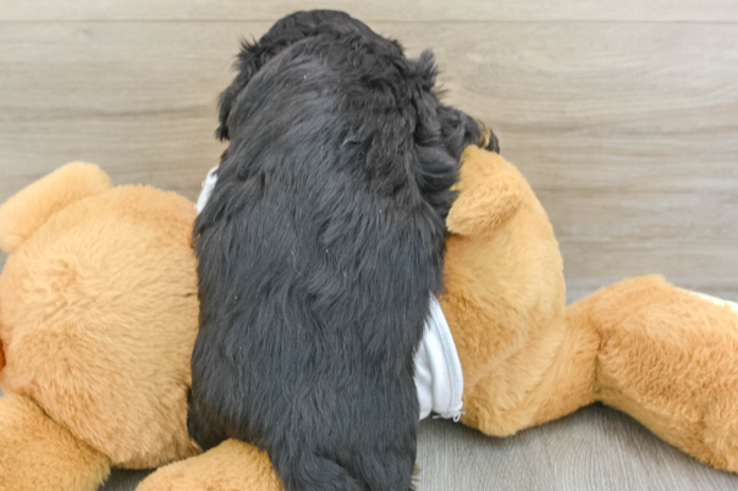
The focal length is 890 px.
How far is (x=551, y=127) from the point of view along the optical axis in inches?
36.7

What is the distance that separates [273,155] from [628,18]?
17.8 inches

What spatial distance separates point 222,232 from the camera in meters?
0.62

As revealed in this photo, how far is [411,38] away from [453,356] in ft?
1.18

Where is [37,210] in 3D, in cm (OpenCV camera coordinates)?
(-28, -3, 74)

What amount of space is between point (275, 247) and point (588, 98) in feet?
1.51

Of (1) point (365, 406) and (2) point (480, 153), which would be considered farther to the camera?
(2) point (480, 153)

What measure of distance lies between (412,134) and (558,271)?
0.19 meters

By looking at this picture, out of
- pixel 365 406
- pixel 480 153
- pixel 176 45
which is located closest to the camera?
pixel 365 406

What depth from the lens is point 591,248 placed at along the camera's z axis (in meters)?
1.00

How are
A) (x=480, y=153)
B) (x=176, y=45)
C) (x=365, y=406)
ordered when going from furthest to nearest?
(x=176, y=45)
(x=480, y=153)
(x=365, y=406)

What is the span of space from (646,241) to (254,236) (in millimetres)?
548

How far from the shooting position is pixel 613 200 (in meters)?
0.97

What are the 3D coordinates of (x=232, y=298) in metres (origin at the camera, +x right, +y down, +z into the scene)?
(-0.09, 0.04, 0.61)

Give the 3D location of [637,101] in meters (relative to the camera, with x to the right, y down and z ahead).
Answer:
(0.28, -0.15, 0.92)

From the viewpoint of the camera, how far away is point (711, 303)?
0.78m

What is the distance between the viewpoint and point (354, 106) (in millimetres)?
621

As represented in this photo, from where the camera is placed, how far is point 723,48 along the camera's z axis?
2.96 ft

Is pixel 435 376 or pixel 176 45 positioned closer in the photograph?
pixel 435 376

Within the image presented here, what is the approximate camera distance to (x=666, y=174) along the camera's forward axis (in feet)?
3.15

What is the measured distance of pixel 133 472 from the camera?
740 millimetres

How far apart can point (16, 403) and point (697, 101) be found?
0.71m

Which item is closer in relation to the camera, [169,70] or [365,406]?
[365,406]
